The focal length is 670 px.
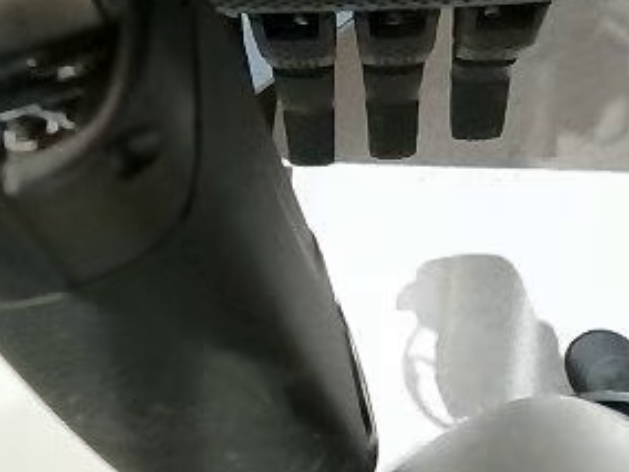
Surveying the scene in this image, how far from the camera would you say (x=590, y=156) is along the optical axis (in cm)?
61.8

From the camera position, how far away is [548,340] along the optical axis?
62.9 centimetres

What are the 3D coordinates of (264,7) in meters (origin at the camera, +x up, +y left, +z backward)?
(0.032, 0.007, -0.096)

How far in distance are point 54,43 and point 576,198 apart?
62.9 centimetres

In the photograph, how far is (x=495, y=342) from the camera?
2.141ft

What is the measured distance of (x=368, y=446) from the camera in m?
0.101

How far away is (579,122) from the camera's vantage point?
0.623 meters

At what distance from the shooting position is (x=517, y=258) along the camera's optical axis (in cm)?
64.2

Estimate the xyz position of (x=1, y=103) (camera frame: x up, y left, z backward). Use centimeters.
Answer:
(1.0, 2.4, -5.4)

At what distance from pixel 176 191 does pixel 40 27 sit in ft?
0.050

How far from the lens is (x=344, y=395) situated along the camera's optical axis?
8.5 centimetres

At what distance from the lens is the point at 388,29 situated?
14.8 centimetres

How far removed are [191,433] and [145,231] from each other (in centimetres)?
2.8

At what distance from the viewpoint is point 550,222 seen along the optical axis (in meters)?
0.630

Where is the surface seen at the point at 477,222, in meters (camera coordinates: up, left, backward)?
(0.013, -0.162, -0.658)
